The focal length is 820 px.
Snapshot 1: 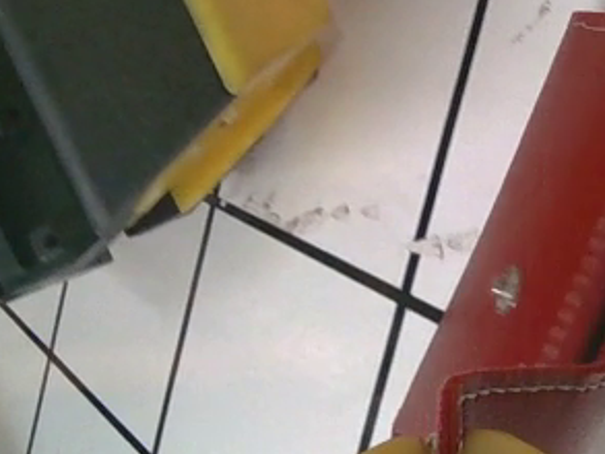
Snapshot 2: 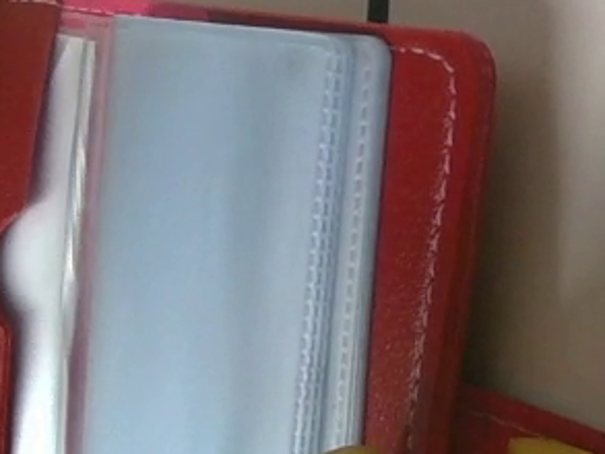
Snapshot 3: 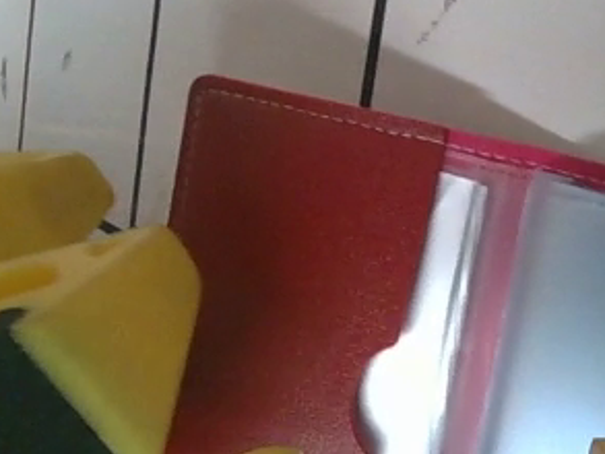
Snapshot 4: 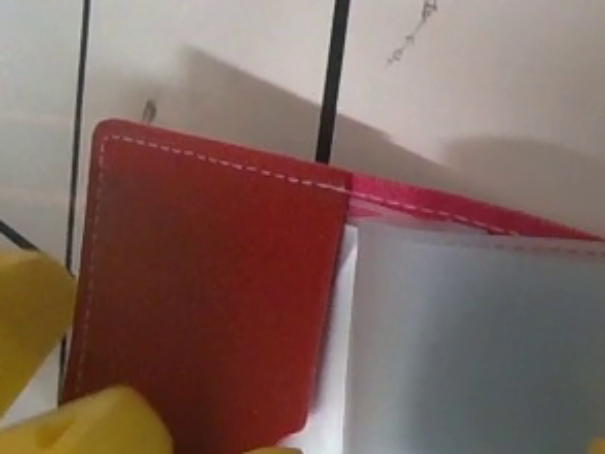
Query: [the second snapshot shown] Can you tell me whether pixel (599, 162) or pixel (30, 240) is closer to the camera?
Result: pixel (599, 162)
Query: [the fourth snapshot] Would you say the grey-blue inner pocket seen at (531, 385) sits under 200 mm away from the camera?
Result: yes
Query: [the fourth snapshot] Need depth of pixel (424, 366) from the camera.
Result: 106 mm
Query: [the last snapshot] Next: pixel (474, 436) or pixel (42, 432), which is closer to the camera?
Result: pixel (474, 436)
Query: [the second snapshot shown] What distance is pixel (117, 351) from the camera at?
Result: 131 mm
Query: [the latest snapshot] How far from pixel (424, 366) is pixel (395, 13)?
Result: 56 mm
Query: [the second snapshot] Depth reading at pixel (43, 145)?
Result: 147 mm
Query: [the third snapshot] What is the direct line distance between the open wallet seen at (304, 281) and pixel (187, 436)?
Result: 45 mm
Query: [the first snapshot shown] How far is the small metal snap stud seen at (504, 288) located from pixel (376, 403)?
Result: 88 mm
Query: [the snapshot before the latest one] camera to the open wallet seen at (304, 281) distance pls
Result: 156 mm
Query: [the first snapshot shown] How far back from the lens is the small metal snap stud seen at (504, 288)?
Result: 149 mm
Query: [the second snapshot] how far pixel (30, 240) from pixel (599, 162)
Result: 104 mm
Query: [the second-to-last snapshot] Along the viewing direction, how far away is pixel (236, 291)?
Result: 163 mm
